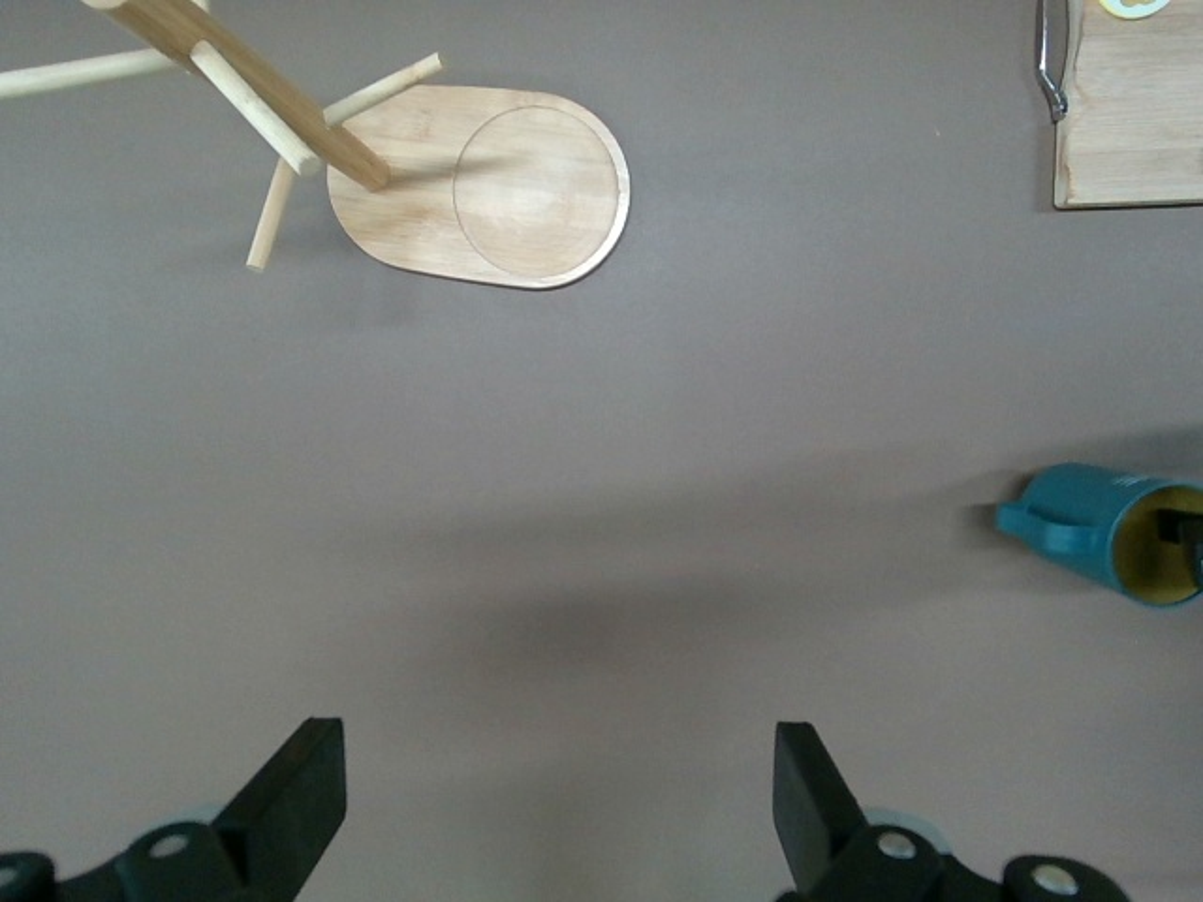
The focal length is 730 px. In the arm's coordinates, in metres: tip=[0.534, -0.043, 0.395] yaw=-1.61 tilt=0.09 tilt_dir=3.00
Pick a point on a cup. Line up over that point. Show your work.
Cup: at (1100, 521)
Spot straight below the gripper: (598, 448)
Offset right in the picture ≈ 0.316 m
Offset up in the picture ≈ -0.034 m
Picture right, in the arm's axes = (cos(yaw), sin(yaw)) = (cos(-1.61), sin(-1.61)) = (-0.039, -0.999)
Picture up, in the arm's axes = (-sin(yaw), cos(yaw)) = (0.999, -0.039)
Move = offset right × picture right + offset up × picture up = 0.316 × (-0.039, -0.999) + (-0.034) × (0.999, -0.039) = (-0.046, -0.314) m
Goal = tip + move = (0.534, -0.043) + (-0.046, -0.314) = (0.488, -0.357) m
Length of the move = √((-0.046)² + (-0.314)²) = 0.317 m
Lined up before the move (within 0.02 m)? 0.317 ≥ 0.02, so no
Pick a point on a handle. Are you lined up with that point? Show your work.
Handle: at (1055, 536)
Spot straight below the gripper: (598, 448)
Offset right in the picture ≈ 0.302 m
Offset up in the picture ≈ -0.050 m
Picture right, in the arm's axes = (cos(yaw), sin(yaw)) = (cos(-1.61), sin(-1.61)) = (-0.039, -0.999)
Picture up, in the arm's axes = (-sin(yaw), cos(yaw)) = (0.999, -0.039)
Move = offset right × picture right + offset up × picture up = 0.302 × (-0.039, -0.999) + (-0.050) × (0.999, -0.039) = (-0.062, -0.300) m
Goal = tip + move = (0.534, -0.043) + (-0.062, -0.300) = (0.472, -0.343) m
Length of the move = √((-0.062)² + (-0.300)²) = 0.306 m
Lined up (within 0.02 m)? 0.306 ≥ 0.02, so no
